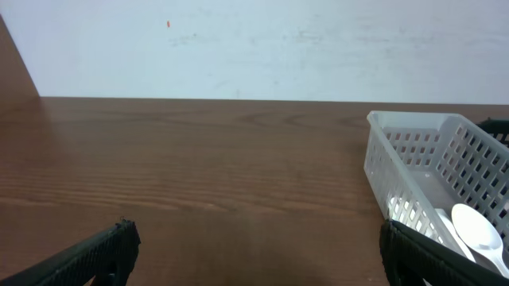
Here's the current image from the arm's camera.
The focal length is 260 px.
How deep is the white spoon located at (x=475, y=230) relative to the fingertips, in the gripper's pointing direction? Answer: 143 millimeters.
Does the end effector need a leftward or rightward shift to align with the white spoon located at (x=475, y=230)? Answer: Right.
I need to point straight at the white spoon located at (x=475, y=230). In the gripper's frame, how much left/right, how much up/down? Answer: Right: 245 millimeters, down: 140 millimeters.
